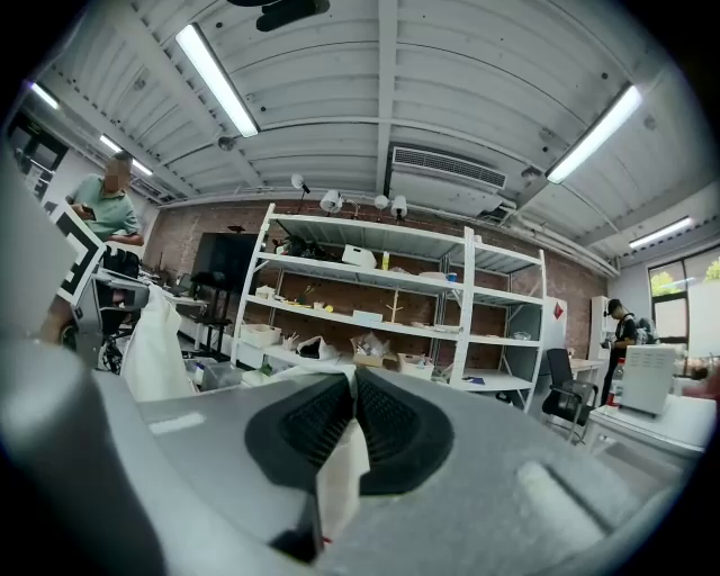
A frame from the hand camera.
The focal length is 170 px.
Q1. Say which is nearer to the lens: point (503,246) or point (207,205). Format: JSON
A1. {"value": "point (503,246)"}

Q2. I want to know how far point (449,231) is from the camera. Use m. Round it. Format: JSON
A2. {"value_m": 2.0}

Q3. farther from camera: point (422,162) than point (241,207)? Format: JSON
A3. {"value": false}

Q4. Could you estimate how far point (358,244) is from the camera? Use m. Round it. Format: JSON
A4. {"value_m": 1.9}

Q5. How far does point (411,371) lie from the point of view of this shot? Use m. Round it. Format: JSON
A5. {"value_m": 1.2}

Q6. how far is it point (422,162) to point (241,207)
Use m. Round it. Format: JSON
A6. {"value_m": 2.7}

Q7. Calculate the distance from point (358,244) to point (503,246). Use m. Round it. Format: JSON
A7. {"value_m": 2.0}

